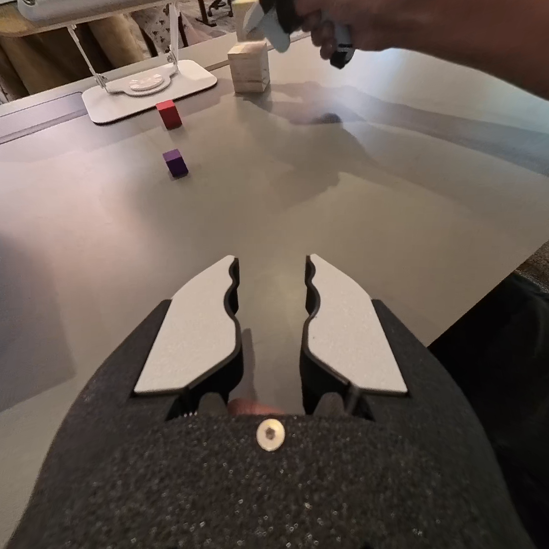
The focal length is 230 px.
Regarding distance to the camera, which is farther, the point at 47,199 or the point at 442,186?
the point at 47,199

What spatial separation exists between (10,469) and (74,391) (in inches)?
1.88

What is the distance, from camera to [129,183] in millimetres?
286

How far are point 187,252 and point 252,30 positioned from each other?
0.333m

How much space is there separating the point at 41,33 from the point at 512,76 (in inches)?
58.80

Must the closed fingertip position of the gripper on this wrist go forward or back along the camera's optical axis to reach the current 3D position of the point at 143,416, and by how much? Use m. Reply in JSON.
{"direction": "back", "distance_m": 0.088}

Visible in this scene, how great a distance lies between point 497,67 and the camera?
0.232 metres

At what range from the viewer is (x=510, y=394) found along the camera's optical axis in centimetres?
22.5

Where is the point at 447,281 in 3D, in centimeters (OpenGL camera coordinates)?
(13.8, -0.6, -18.3)

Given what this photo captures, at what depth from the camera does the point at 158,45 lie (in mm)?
1769

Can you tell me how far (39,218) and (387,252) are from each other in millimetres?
378

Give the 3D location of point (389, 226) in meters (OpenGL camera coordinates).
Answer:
(0.108, 0.046, -0.218)

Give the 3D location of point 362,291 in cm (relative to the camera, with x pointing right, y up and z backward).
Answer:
(3.7, -0.7, -9.7)

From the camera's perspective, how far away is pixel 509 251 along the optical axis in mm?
192

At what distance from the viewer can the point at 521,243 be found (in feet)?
0.640

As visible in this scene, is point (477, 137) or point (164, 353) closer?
point (164, 353)

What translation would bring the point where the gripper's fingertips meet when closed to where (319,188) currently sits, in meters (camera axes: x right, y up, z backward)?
(0.051, 0.085, -0.109)

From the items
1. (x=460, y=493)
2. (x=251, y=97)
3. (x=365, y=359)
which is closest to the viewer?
(x=460, y=493)

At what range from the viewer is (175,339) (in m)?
0.075

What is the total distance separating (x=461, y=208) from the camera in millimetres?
221

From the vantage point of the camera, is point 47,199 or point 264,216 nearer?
point 264,216

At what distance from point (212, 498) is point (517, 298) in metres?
0.370

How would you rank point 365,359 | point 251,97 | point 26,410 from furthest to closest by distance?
point 251,97, point 26,410, point 365,359

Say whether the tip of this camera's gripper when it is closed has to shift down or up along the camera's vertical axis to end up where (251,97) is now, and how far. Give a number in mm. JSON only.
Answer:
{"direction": "up", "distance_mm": 283}

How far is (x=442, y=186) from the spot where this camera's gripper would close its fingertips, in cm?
21.5

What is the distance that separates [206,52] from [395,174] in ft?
1.778

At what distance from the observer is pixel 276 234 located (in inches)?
8.81
